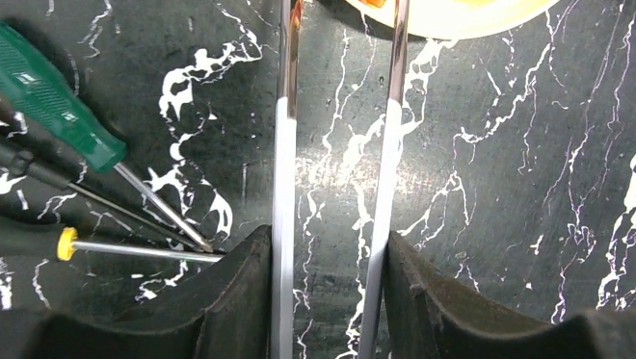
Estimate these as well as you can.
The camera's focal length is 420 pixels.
distance camera to the spot at pixel x=281, y=119 = 0.133 m
distance camera to the spot at pixel x=171, y=90 = 0.228 m
distance camera to the spot at pixel x=497, y=210 = 0.284 m
distance camera to the spot at pixel x=585, y=130 = 0.277 m
